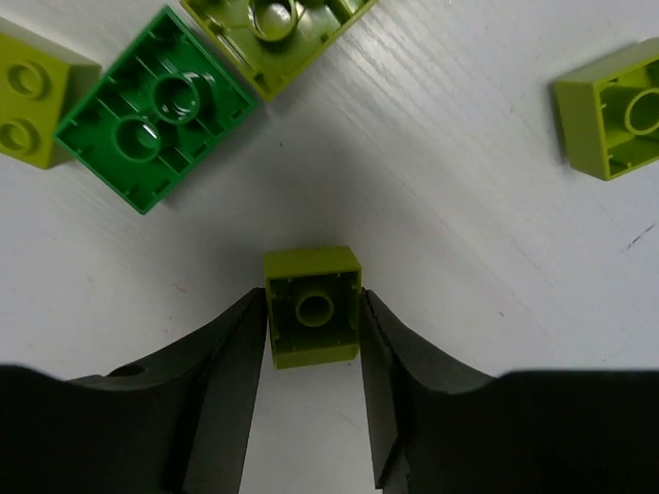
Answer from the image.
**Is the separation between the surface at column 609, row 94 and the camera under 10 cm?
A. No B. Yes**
A.

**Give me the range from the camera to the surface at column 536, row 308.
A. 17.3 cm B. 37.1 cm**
A.

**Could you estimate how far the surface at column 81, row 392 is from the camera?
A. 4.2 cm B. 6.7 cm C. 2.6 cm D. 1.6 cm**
A.

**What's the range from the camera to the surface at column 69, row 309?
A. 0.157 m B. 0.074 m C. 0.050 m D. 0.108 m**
A.

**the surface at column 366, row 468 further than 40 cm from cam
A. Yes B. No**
B.

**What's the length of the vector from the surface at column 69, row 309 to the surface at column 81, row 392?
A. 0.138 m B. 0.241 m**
A.

